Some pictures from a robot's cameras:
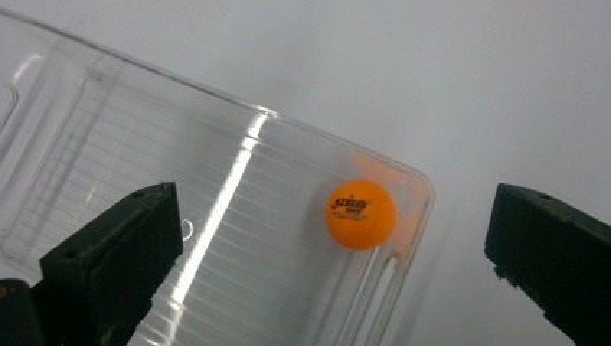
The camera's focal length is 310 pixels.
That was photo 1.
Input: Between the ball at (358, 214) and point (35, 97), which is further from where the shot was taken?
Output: point (35, 97)
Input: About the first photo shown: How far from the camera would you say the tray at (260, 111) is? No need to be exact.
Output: 225 millimetres
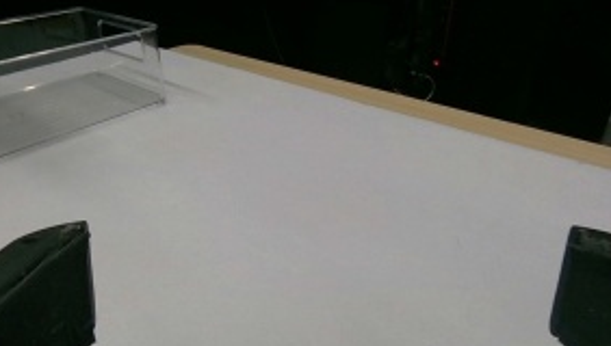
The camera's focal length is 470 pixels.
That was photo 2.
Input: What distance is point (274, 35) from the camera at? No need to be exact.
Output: 1497 millimetres
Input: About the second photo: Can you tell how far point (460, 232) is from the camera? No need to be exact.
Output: 299 millimetres
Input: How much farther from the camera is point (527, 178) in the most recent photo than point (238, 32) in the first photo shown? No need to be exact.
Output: 123 millimetres
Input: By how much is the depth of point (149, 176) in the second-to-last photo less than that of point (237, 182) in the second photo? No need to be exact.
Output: 123 millimetres
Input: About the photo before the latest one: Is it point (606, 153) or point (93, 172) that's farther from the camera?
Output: point (93, 172)
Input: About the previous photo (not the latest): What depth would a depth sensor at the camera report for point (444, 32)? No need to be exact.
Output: 217 millimetres
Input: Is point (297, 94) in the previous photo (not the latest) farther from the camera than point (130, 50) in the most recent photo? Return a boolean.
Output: false
